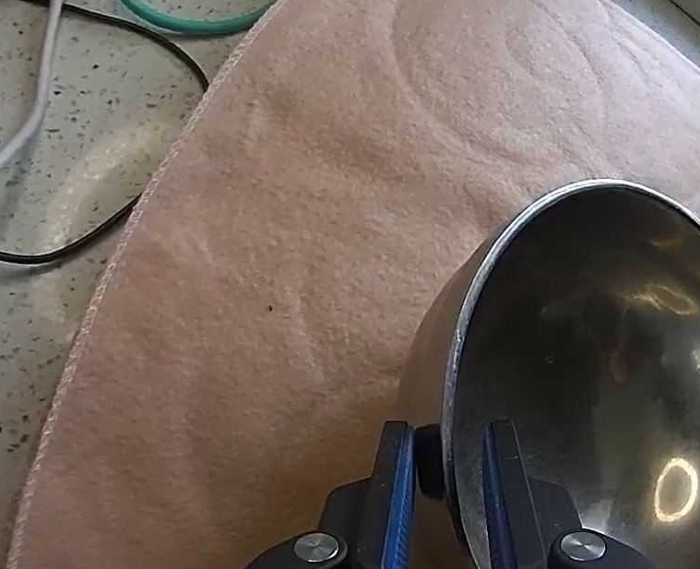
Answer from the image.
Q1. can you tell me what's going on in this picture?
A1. a gripper with black and blue fingers is at the rim of a tipped metal bowl on a pink cloth mat, with some cords on the speckled surface at the left.

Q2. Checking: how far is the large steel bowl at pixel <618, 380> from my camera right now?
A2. 175 mm

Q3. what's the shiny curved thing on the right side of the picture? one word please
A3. bowl

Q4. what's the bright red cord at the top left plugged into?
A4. no red cord there, they're black, white and teal

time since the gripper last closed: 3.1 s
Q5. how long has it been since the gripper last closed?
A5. 3.1 seconds

